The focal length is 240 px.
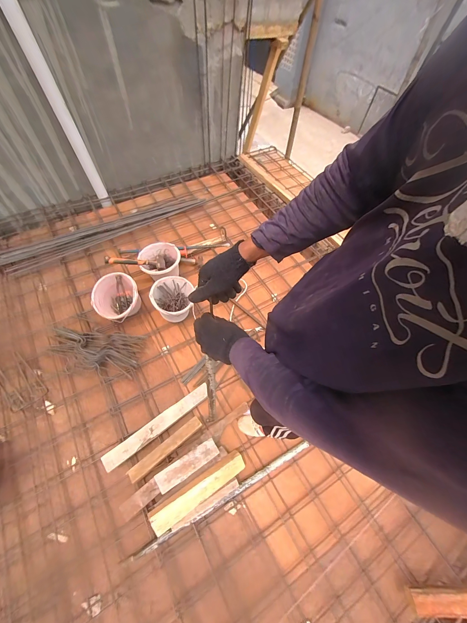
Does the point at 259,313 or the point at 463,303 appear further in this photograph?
the point at 259,313

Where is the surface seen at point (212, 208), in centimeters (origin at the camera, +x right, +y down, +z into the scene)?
(-17.3, -84.5, 203.0)

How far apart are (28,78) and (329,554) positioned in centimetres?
297.7

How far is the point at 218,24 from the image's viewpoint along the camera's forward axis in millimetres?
1736

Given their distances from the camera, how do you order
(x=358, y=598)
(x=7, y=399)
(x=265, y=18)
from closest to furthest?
(x=358, y=598) → (x=7, y=399) → (x=265, y=18)

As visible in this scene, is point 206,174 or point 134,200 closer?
point 134,200

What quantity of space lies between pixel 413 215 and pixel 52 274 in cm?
194.6

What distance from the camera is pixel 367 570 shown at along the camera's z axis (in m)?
0.884

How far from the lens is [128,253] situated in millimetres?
1696

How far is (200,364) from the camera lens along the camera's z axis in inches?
50.08

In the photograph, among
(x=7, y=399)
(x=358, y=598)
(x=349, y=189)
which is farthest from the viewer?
(x=7, y=399)

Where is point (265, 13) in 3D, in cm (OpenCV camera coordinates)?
(23.1, -219.4, 188.2)

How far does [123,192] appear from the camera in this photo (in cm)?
209.0

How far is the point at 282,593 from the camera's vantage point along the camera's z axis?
0.832 metres

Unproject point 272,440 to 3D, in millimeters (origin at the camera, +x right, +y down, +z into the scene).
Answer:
(188, 625, 1121)

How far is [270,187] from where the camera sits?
7.168 feet

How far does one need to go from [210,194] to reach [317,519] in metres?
2.274

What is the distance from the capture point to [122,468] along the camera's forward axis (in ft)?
3.402

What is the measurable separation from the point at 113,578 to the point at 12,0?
2.684 m

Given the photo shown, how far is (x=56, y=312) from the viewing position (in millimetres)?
1447

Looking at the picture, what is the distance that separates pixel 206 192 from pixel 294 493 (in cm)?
218.2

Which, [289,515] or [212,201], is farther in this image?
[212,201]

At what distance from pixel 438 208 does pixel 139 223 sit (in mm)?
1925
